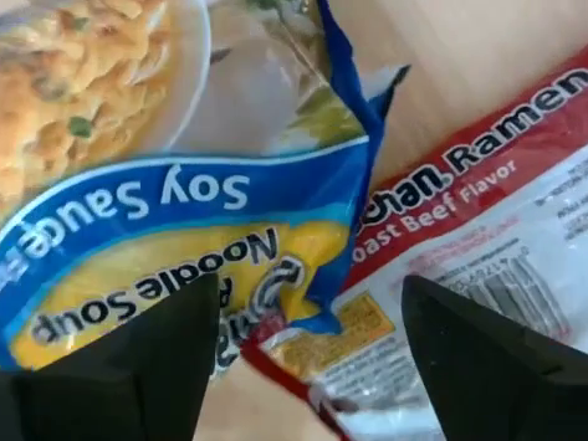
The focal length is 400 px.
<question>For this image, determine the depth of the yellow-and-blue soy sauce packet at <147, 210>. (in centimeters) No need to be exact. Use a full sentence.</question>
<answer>From the lens, the yellow-and-blue soy sauce packet at <147, 210> is about 10 centimeters away.</answer>
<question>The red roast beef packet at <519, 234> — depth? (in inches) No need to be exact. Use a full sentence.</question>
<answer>The range from the camera to the red roast beef packet at <519, 234> is 4 inches.</answer>
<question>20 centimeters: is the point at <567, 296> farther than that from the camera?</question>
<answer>No.</answer>
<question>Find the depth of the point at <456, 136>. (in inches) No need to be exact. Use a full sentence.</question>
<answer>The camera is separated from the point at <456, 136> by 5 inches.</answer>
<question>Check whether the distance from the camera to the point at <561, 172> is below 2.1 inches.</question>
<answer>No.</answer>
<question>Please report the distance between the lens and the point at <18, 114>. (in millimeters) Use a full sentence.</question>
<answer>The point at <18, 114> appears at a camera distance of 89 millimeters.</answer>
